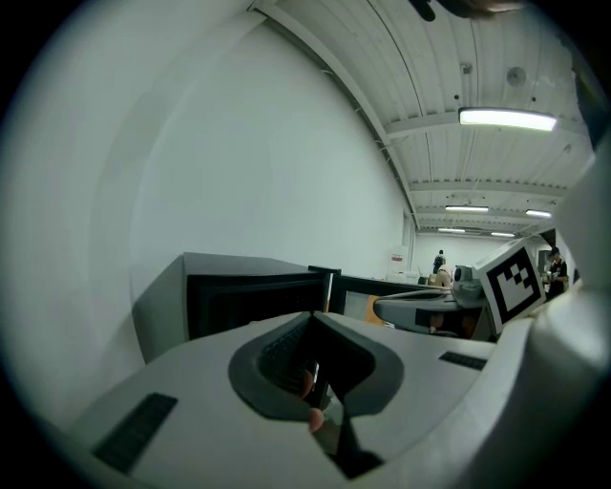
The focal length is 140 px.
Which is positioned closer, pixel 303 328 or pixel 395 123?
pixel 303 328

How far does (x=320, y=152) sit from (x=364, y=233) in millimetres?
837

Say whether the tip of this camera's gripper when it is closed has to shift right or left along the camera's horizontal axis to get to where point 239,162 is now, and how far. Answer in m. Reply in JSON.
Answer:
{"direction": "left", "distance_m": 0.253}

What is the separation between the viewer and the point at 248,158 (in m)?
0.482

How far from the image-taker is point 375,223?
1.511 metres

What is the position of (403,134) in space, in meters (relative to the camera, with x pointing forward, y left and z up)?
(1.370, -1.233, 1.386)

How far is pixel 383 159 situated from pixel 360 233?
1.341 metres

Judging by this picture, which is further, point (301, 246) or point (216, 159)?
point (301, 246)

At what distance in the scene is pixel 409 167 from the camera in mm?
2170

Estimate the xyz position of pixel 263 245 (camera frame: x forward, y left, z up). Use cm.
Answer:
(59.0, 18.2, -1.2)

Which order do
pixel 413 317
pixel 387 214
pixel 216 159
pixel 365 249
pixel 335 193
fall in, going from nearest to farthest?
pixel 413 317, pixel 216 159, pixel 335 193, pixel 365 249, pixel 387 214

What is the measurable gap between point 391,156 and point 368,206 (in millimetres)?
1269

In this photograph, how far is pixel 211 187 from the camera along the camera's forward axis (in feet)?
1.344

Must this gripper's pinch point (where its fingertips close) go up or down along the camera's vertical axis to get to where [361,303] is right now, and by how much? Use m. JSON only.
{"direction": "down", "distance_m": 0.125}

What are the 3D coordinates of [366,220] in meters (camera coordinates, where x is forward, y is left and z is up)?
(1.311, -0.571, 0.219)

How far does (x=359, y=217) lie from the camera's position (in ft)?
3.948

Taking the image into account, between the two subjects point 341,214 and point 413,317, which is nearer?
point 413,317

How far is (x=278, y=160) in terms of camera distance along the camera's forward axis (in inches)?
22.77

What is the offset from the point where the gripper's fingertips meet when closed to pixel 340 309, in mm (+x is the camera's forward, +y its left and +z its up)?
(294, -94, -148)

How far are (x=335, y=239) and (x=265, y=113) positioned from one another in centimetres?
81.2

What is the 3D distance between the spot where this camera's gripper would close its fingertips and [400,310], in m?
0.106

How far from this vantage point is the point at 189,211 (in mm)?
373

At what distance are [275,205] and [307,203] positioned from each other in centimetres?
20.4

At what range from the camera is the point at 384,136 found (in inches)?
58.66

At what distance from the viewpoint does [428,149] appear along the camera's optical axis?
5.311ft

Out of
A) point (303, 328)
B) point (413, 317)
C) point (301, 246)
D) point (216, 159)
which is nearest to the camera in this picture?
point (303, 328)

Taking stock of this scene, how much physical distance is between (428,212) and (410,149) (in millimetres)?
2622
